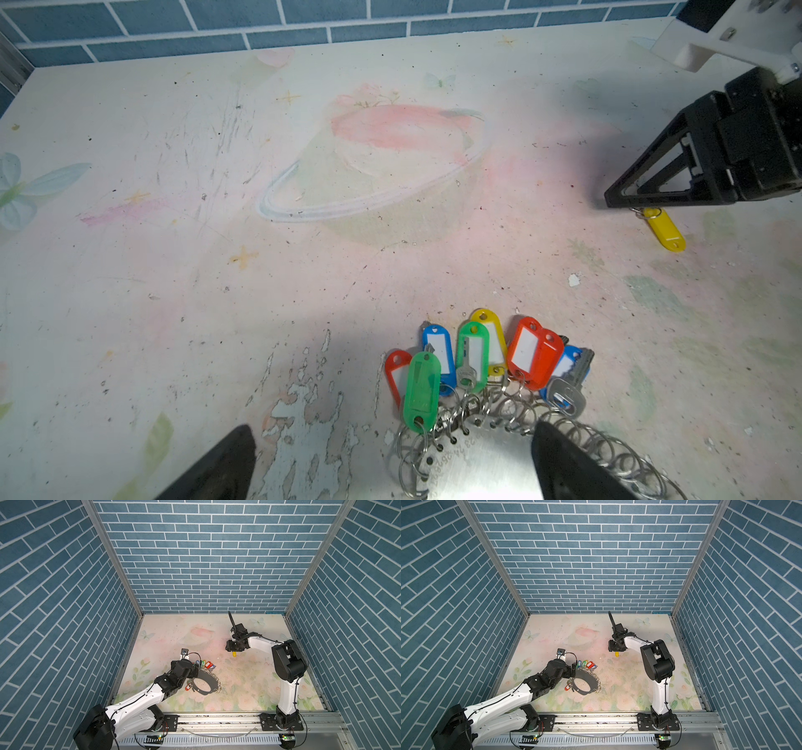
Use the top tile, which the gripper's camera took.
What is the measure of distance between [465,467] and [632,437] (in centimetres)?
11.7

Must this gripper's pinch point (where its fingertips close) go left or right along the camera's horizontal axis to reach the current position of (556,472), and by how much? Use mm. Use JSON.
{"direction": "right", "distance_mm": 47}

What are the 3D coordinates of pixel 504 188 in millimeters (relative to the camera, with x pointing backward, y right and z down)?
(-288, 118, -81)

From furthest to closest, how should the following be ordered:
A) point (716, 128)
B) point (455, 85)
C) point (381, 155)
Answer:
1. point (455, 85)
2. point (381, 155)
3. point (716, 128)

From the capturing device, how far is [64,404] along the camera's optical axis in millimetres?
196

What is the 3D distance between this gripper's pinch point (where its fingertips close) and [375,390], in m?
0.111

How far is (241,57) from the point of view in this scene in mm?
393

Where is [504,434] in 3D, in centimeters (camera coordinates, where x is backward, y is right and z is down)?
(-18.9, 7.7, 10.1)

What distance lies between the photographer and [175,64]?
1.267 ft

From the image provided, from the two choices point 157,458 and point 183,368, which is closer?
point 157,458

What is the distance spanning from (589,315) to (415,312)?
14.1cm

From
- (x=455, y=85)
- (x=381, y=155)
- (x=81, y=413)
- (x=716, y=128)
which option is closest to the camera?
(x=716, y=128)

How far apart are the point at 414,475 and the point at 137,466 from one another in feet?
0.583

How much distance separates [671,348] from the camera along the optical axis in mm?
217

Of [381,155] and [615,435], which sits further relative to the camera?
[381,155]

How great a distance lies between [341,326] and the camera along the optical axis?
0.222m

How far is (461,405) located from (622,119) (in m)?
0.376

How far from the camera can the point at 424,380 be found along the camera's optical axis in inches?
7.61

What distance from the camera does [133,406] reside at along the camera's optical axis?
0.195 m

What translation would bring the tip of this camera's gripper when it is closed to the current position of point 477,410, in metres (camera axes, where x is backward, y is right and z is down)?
(-0.102, 0.062, 0.038)

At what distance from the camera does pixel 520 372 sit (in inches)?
7.89

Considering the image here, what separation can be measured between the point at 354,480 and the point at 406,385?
0.062 metres

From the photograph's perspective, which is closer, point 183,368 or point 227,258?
point 183,368

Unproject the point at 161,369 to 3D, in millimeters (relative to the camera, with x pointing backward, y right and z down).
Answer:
(-206, -168, 66)

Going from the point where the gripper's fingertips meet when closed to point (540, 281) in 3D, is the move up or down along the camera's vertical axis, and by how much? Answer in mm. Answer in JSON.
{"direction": "up", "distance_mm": 44}

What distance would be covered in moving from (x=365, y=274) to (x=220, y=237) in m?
0.138

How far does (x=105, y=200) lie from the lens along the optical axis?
0.912 ft
